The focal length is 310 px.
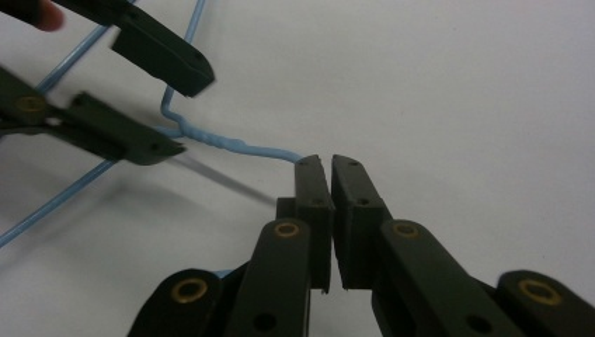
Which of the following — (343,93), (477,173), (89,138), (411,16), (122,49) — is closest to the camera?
(89,138)

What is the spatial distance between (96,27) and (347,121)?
183 millimetres

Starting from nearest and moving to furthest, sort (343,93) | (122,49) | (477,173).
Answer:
(122,49) < (477,173) < (343,93)

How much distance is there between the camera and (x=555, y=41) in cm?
19.0

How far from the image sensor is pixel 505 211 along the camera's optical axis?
0.495 feet

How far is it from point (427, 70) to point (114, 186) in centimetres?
19.1

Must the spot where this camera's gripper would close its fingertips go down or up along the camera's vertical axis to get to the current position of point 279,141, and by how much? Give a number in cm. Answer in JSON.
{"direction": "up", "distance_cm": 2.2}

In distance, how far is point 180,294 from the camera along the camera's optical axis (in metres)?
0.054

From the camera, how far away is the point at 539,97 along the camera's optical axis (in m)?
0.175

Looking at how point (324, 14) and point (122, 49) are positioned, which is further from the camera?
point (324, 14)

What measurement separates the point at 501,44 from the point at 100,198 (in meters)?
0.253

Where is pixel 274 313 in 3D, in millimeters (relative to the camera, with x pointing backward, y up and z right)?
(-47, -23, -4)

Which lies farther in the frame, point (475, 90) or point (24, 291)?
point (475, 90)

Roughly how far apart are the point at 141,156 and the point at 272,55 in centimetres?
11.3

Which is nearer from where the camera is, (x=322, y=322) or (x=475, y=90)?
(x=322, y=322)

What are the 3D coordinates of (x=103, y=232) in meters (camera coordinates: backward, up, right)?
(-0.153, -0.033, -0.098)

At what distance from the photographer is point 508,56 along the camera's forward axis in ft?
0.612

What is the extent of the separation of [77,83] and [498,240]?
0.254 meters

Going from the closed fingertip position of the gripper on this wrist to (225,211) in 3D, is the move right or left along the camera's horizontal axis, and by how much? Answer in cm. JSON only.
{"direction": "left", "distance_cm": 4.5}

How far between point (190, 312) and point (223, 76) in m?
0.162

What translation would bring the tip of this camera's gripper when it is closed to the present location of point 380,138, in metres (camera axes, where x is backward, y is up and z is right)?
(-0.056, 0.023, 0.037)

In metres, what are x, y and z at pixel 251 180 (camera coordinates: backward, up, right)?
(-0.162, -0.007, -0.024)

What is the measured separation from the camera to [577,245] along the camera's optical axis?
14.3 cm

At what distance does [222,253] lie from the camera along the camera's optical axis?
0.148 m

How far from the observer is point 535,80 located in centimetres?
17.9

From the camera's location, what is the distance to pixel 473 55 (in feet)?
0.616

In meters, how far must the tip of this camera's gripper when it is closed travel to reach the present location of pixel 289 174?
0.051
